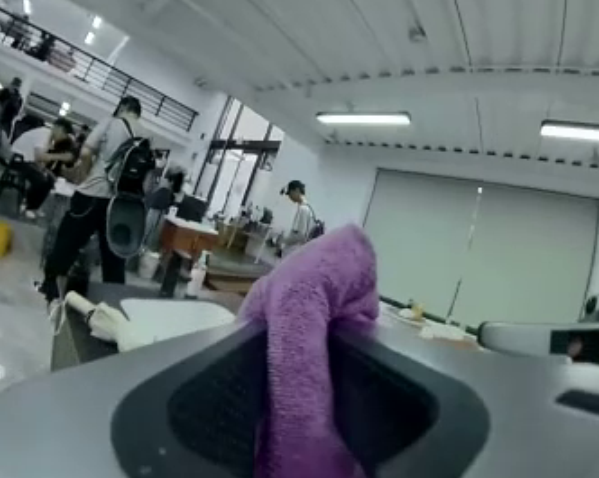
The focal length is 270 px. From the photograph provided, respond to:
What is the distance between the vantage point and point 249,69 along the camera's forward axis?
3049 millimetres

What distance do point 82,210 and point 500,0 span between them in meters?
3.27

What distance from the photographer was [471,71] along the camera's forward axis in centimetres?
191.4

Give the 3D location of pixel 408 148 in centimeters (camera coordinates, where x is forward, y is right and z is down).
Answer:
(420.6, 183.3, -145.4)

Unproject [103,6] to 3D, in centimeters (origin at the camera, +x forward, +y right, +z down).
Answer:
(176.3, -201.5, -229.7)

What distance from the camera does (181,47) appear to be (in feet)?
8.32

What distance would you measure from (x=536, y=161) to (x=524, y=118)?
122.5 centimetres

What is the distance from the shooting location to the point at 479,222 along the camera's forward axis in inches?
145.11

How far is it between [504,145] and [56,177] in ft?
17.24

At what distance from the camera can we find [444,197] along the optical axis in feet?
13.24

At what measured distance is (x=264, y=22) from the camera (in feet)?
6.80

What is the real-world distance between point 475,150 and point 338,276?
4.39 m

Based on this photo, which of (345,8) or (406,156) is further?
(406,156)

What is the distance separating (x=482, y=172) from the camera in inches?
139.23

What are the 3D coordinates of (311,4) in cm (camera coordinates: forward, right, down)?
(171.3, 11.6, -188.1)

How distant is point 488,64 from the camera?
1.75 meters

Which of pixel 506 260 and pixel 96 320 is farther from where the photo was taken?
pixel 506 260

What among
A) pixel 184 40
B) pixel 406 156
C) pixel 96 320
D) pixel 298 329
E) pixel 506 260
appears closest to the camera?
pixel 298 329

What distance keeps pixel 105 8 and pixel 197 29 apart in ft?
3.41

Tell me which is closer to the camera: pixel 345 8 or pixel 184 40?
pixel 345 8

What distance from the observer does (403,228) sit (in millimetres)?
4400

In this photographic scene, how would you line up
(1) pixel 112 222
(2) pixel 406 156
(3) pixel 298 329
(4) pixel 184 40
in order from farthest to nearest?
(2) pixel 406 156
(4) pixel 184 40
(1) pixel 112 222
(3) pixel 298 329

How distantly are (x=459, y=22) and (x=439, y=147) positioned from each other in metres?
2.55
